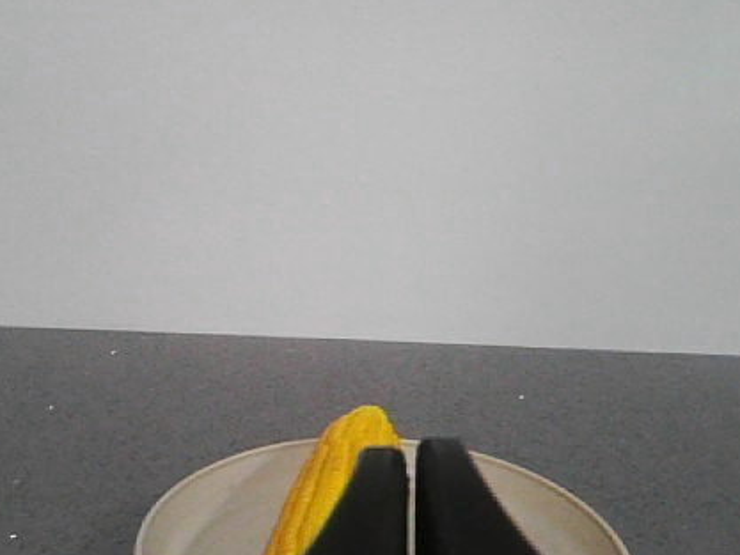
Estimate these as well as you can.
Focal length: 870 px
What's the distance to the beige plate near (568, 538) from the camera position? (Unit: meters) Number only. 0.41
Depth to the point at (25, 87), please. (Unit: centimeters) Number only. 69
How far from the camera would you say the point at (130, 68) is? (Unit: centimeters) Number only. 69
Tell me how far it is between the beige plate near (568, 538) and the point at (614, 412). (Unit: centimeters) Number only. 22
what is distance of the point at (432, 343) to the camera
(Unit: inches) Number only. 28
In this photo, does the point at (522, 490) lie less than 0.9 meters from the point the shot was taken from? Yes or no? Yes
